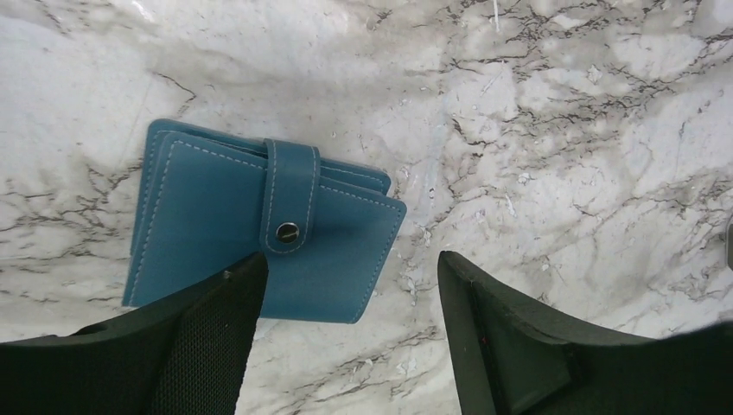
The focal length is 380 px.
how far away is the card holder at column 259, row 229 from the camera in this shot
Answer in centimetres. No need to be exact.
15 cm.
Estimate the distance that separates point column 616, row 338 and the card holder at column 259, row 229. Answer in centimetres. No need to be exact.
12 cm.
Need to know the nearer one: point column 355, row 354 or point column 556, row 339.
Point column 556, row 339.
From where this photo was taken, how far away is point column 701, row 127? Answer in centimetres. No need to be exact.
26 cm.
is the camera less than 10 cm away from point column 616, row 338
Yes.
